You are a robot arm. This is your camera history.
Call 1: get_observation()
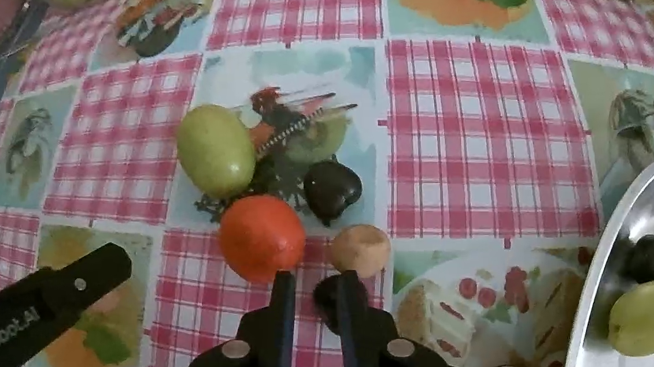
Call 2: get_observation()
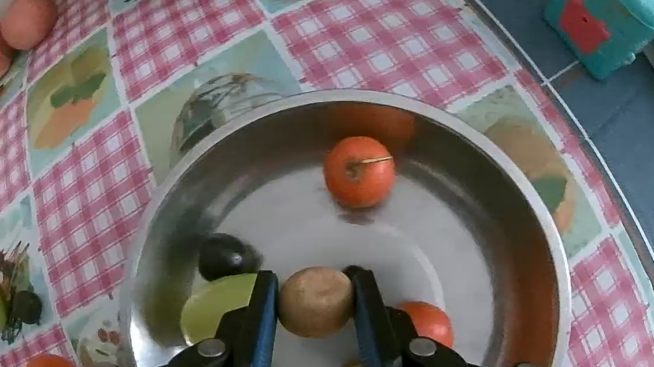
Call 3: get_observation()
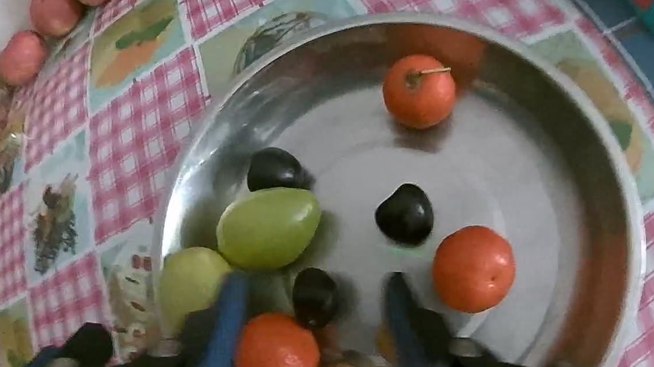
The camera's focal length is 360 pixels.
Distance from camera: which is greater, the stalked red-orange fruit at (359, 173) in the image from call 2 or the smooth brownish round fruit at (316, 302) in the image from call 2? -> The stalked red-orange fruit
